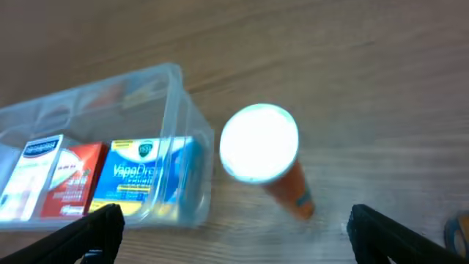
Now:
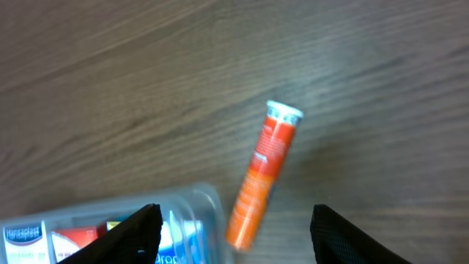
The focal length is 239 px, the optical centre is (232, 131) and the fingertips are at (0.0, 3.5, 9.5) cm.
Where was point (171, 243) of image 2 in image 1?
[155, 156]
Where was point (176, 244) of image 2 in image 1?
[160, 157]
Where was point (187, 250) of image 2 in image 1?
[169, 161]
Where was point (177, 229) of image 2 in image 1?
[165, 144]
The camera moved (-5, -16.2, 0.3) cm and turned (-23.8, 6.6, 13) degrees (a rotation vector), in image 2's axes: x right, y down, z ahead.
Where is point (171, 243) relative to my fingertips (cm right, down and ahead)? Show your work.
Same point in image 1: (155, 156)
Lens distortion: small
Without the rotation = (155, 156) rotated by (23.8, -6.6, -13) degrees = (117, 76)
Disparity in y = 76 − 243 = -167 px
Pixels from centre = 76 − 131 = -55 px
Depth = (focal length × move down − pixels from centre × move ahead) ÷ disparity = (239 × (-16.2) − (-55) × 0.3) ÷ (-167) = (-3871.8 − (-16.5)) ÷ (-167) = -3855.3 ÷ (-167) = 23.1 cm
Right of the camera ≈ -6.0 cm
Down from the camera ≈ 11.0 cm
From the fingertips = (right, down, depth) − fingertips = (-6.0, 11.0, 23.1) − (0.0, 3.5, 9.5) = (-6.0, 7.5, 13.6) cm
Would the fingertips close on that exact spot? no
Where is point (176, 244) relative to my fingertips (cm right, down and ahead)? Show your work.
Same point in image 1: (160, 157)
Lens distortion: small
Without the rotation = (160, 157) rotated by (23.8, -6.6, -13) degrees = (123, 76)
Disparity in y = 76 − 244 = -168 px
Pixels from centre = 76 − 131 = -55 px
Depth = (focal length × move down − pixels from centre × move ahead) ÷ disparity = (239 × (-16.2) − (-55) × 0.3) ÷ (-168) = (-3871.8 − (-16.5)) ÷ (-168) = -3855.3 ÷ (-168) = 22.9 cm
Right of the camera ≈ -5.4 cm
Down from the camera ≈ 11.0 cm
From the fingertips = (right, down, depth) − fingertips = (-5.4, 11.0, 22.9) − (0.0, 3.5, 9.5) = (-5.4, 7.5, 13.4) cm
Would the fingertips close on that exact spot? no
